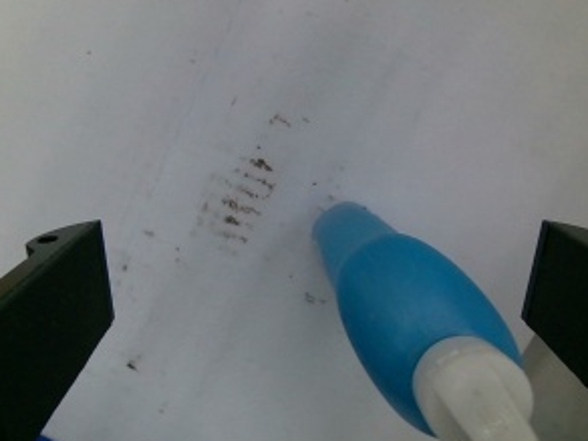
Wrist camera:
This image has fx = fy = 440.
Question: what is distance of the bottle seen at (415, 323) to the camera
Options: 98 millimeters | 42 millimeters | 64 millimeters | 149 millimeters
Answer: 149 millimeters

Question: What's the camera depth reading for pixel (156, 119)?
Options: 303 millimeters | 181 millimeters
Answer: 303 millimeters

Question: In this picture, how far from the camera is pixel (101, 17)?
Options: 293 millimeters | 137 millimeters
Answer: 293 millimeters

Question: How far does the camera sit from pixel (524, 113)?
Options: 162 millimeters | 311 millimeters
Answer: 311 millimeters

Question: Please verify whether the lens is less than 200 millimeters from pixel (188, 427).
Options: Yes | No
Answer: No

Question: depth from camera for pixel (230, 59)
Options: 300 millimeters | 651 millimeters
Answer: 300 millimeters

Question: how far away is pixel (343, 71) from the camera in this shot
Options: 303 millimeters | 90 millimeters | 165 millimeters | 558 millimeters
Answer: 303 millimeters

